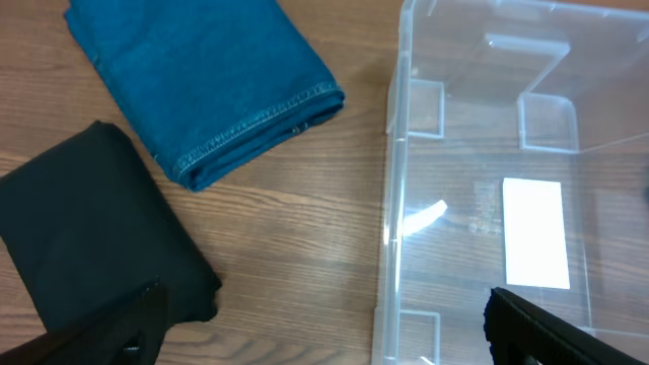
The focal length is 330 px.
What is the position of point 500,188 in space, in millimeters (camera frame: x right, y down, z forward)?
(212, 6, 398)

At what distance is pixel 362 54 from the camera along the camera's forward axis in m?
0.434

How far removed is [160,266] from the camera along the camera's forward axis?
0.318 m

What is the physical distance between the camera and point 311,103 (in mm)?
360

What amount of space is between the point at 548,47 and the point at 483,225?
0.202m

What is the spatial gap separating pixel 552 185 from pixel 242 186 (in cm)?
37.6

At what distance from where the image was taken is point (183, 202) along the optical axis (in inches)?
14.81

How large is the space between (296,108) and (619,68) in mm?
355

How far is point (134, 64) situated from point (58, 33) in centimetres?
16.0

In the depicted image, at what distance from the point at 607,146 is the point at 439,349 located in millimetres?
300

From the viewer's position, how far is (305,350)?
1.133 ft

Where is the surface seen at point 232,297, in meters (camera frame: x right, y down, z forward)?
(-0.101, 0.123, 0.354)

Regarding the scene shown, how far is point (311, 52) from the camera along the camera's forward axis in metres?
0.378

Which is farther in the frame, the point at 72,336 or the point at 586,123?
the point at 586,123

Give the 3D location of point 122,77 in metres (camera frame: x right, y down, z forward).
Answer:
(-0.222, -0.116, 0.356)

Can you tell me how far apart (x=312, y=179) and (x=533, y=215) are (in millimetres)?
268

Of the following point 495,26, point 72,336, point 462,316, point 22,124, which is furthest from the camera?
point 22,124

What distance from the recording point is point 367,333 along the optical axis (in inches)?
13.88

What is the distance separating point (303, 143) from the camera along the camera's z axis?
40.0cm

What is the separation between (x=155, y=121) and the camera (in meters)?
0.343

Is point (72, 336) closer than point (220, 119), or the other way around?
point (72, 336)

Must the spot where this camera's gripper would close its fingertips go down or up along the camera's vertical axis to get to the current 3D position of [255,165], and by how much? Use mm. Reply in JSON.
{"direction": "up", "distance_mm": 55}

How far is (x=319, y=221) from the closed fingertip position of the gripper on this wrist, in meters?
0.284

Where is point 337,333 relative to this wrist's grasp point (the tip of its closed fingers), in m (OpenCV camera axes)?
(0.013, 0.126, 0.256)

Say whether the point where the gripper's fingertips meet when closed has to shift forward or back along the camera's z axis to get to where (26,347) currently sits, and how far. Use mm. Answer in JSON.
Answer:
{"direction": "back", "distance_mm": 37}

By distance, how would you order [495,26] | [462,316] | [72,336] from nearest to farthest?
[72,336]
[495,26]
[462,316]
